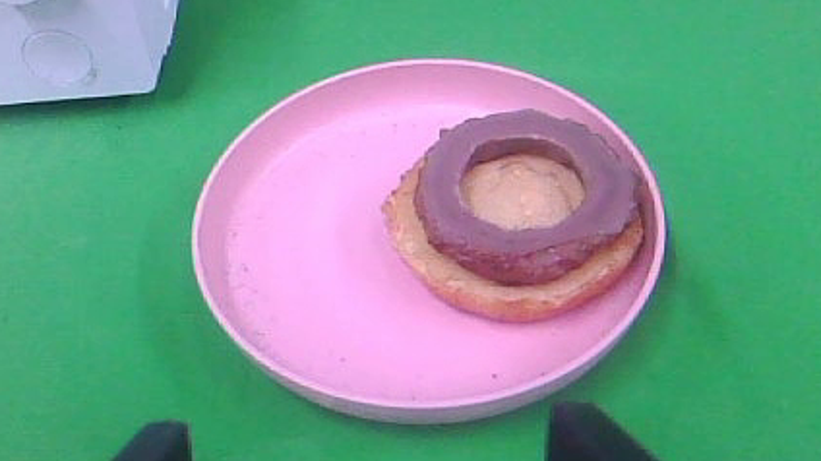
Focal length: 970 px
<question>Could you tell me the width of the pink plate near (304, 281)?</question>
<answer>about 21.1 cm</answer>
